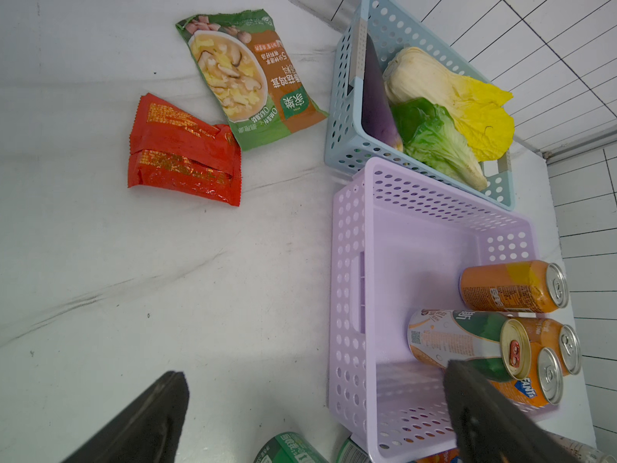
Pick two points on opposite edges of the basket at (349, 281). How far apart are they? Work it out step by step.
Real size ≈ 27.4 cm
Edges: (351, 435), (451, 187)
Size in pixels = √((451 − 351)² + (435 − 187)²) = 267 px
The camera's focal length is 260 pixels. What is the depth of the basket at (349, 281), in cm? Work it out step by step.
Distance = focal length × real size ÷ size in pixels = 260 × 27.4 ÷ 267 = 26.7 cm
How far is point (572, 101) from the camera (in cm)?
54.0
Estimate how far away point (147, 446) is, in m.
0.07
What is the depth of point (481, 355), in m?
0.26
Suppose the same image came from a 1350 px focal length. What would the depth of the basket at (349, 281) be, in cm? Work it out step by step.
Distance = focal length × real size ÷ size in pixels = 1350 × 27.4 ÷ 267 = 138.5 cm
